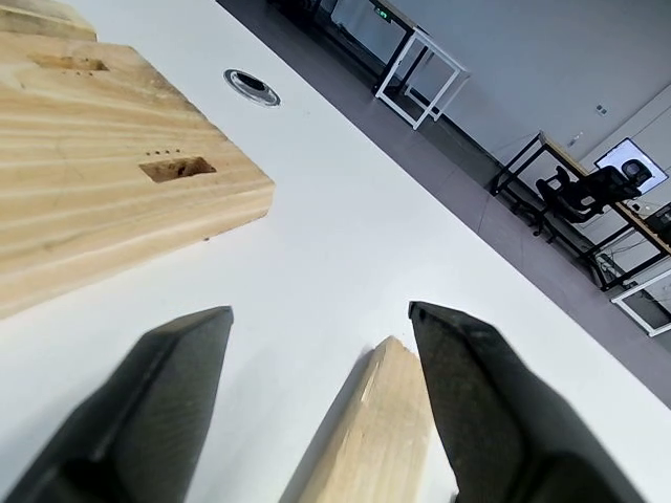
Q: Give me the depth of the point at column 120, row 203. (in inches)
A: about 5.8 in
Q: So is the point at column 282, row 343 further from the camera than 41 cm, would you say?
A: no
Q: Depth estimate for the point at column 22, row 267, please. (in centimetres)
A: about 11.3 cm
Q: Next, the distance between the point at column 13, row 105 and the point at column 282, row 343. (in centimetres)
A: about 17.8 cm
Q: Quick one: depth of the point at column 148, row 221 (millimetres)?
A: about 151 mm
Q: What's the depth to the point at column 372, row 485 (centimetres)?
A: about 12.9 cm
